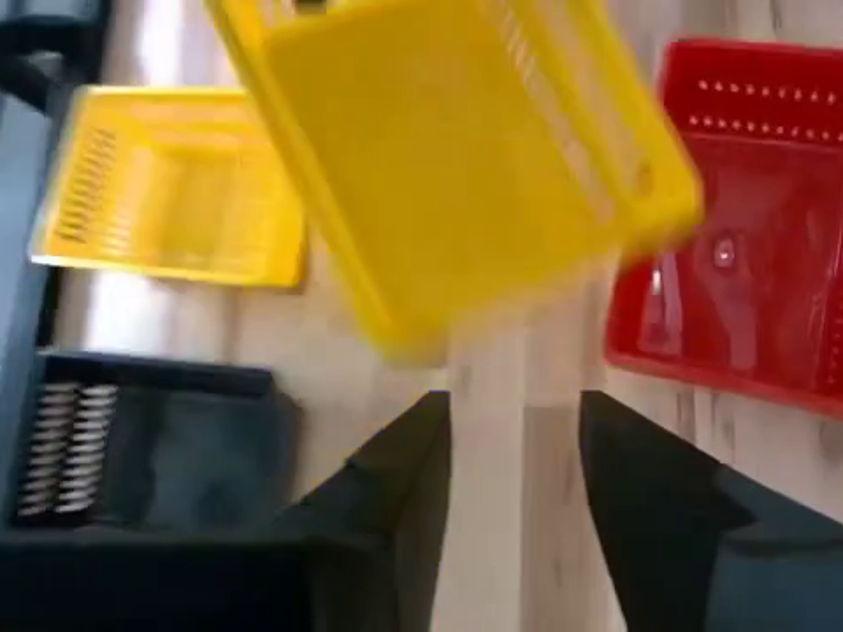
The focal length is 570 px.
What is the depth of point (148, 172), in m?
0.379
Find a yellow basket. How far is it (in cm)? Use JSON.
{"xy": [172, 202], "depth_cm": 38.2}
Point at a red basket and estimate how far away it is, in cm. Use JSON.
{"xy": [770, 315], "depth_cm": 29.0}
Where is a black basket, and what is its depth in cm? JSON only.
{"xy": [157, 441], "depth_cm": 34.9}
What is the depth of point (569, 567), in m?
0.291
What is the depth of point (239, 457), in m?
0.335
